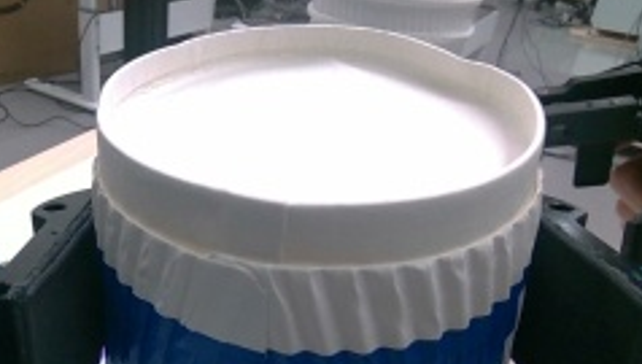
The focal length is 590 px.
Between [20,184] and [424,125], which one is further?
[20,184]

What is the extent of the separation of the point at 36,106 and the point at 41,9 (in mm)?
471

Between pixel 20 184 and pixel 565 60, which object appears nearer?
pixel 20 184

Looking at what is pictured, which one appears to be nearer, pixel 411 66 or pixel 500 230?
pixel 500 230

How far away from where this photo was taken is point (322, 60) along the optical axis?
0.369 feet

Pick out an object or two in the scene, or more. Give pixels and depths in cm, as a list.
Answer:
- cardboard box (12, 1): 231.6 cm

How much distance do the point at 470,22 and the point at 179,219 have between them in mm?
236

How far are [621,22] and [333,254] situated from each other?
18.565ft

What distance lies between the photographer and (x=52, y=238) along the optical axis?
81 mm

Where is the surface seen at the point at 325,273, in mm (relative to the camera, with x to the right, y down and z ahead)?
(0, 10, 65)

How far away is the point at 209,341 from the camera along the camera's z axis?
6.9 centimetres

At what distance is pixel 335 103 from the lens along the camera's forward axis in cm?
9.1

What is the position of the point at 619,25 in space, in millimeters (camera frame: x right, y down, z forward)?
(2350, -1237, 5071)

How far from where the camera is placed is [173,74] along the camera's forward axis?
0.10 m

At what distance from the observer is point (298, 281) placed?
6.5 cm

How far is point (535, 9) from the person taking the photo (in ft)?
17.32

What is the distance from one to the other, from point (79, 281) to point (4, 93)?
8.549 feet

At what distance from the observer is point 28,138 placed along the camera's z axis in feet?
6.51
